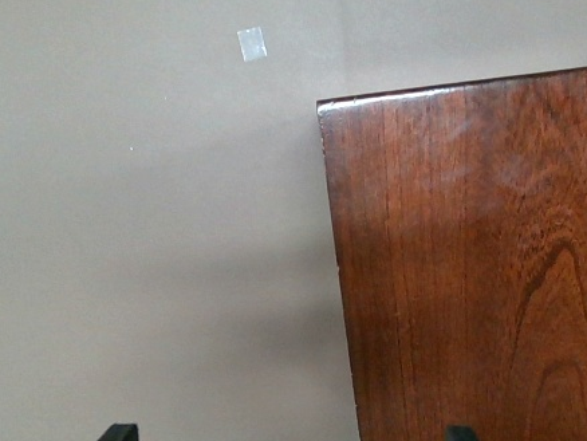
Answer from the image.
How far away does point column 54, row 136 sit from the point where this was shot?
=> 22.0 in
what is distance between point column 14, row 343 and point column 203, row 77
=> 14.5 in
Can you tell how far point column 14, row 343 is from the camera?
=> 23.6 in
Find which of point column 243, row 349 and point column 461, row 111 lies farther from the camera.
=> point column 243, row 349
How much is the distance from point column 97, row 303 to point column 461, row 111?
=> 17.5 in
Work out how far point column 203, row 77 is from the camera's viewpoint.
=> 21.3 in
